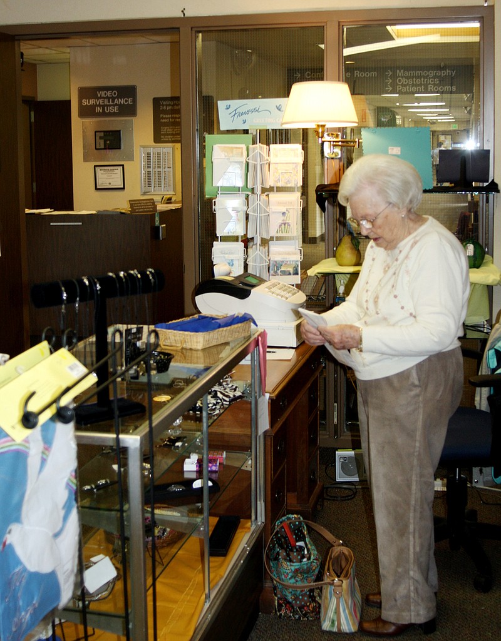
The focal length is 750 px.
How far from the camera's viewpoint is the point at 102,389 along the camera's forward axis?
1.47 m

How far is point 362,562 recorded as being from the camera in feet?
9.89

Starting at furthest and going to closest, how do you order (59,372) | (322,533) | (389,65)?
1. (389,65)
2. (322,533)
3. (59,372)

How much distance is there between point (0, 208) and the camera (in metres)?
4.18

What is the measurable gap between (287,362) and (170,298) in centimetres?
308

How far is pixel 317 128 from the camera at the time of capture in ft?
12.2

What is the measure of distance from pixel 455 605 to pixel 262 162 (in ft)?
7.52

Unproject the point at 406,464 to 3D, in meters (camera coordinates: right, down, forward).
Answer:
(0.48, 0.45, 2.34)

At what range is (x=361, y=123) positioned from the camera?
3.94 meters

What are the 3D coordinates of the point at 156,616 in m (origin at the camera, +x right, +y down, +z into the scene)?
(-0.21, 0.65, 1.64)

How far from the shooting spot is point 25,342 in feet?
15.0

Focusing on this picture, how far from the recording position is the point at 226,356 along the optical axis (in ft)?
6.64

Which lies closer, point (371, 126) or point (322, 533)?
point (322, 533)

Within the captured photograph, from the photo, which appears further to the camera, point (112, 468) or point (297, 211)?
point (297, 211)

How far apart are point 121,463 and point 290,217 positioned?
8.27 ft

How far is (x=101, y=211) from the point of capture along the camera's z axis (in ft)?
17.6

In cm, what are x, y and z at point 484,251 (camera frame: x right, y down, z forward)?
(118, -35, 380)

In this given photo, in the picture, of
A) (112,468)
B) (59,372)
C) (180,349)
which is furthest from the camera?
(180,349)

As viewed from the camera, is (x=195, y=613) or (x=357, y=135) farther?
(x=357, y=135)

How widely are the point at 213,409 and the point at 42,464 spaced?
1073 mm

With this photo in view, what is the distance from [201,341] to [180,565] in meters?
0.63

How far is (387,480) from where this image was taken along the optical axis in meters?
2.38

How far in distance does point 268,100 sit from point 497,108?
117cm
